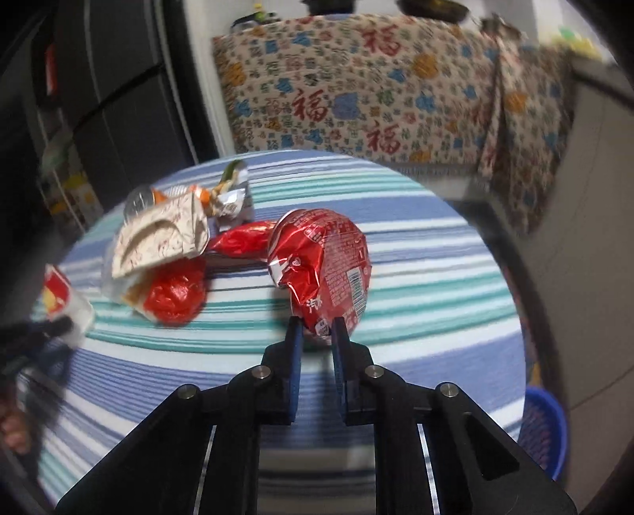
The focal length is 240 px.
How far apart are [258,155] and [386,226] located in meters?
0.334

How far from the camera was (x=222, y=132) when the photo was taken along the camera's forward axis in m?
0.776

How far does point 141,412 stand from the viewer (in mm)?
127

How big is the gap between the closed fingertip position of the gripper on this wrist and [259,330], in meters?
0.070

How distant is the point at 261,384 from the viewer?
0.240ft

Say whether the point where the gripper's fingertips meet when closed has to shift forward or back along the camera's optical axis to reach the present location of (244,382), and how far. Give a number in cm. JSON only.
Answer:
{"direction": "back", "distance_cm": 5.6}

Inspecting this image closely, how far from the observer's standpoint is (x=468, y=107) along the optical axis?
59.5cm

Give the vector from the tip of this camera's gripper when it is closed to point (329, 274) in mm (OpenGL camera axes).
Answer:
(7, 29, -3)

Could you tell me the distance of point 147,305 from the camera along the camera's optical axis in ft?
0.563

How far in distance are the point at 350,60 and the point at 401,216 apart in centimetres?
64.1

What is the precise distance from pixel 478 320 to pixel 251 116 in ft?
2.937

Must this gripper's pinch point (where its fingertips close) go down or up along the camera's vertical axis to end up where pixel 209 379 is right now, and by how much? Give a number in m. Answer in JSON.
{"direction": "down", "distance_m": 0.050}

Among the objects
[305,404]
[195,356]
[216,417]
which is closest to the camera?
[216,417]

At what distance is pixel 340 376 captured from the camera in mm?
82

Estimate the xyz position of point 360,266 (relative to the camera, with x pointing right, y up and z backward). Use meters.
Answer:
(0.031, -0.003, -0.163)

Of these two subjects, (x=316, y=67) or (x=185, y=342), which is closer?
(x=185, y=342)

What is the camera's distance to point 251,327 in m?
0.184

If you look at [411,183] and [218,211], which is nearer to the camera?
[218,211]

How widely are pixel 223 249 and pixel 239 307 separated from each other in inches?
2.05

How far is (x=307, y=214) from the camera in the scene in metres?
0.138

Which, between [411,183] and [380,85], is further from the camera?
[380,85]

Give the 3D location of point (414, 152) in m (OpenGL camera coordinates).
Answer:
(0.364, 0.394, -0.771)

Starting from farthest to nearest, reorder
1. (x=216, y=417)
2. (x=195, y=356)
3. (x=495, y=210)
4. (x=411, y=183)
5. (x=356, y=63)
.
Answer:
(x=495, y=210)
(x=356, y=63)
(x=411, y=183)
(x=195, y=356)
(x=216, y=417)

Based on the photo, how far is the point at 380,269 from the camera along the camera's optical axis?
0.713 ft

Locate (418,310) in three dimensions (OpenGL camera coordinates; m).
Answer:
(0.084, -0.040, -0.182)

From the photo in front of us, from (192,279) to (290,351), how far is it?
0.130 m

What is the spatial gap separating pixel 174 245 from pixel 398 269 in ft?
0.627
